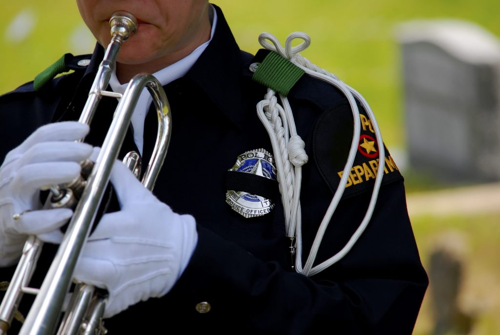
the white glove at <137, 246>_width (metres) = 0.1
